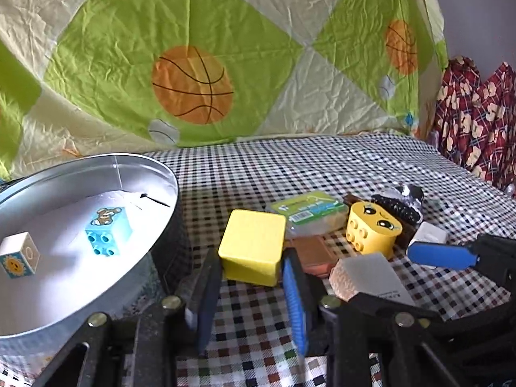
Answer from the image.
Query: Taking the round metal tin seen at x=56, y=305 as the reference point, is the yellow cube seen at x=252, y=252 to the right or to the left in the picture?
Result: Right
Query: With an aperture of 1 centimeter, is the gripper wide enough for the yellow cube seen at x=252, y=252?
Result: No
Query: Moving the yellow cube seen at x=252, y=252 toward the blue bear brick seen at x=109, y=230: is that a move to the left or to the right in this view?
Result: Left
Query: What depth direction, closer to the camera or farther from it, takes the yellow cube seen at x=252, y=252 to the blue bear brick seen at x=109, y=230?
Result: Farther
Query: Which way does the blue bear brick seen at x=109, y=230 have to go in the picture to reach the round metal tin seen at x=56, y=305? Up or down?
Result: Down
